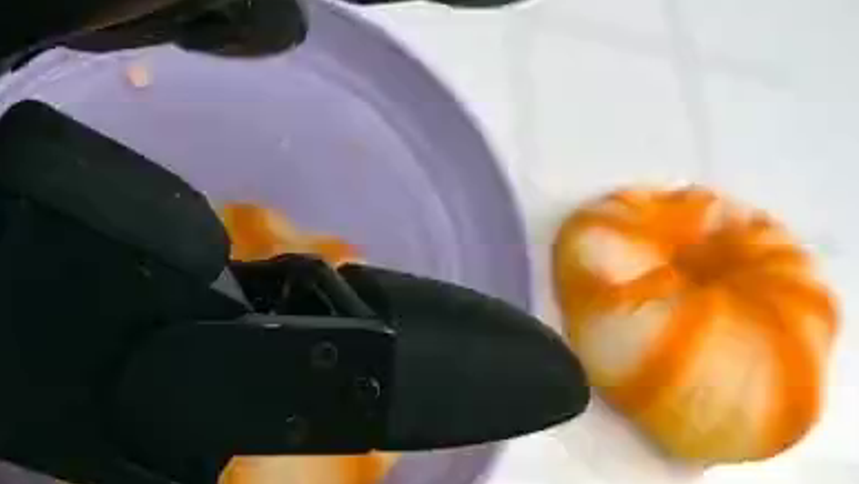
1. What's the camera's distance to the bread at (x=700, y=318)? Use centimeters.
It's about 28.0cm away.
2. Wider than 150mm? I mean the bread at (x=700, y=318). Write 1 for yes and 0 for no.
0
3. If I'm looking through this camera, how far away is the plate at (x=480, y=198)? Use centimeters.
Maybe 29.6cm.
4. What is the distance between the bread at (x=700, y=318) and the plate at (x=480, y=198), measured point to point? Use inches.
Just about 3.2in.
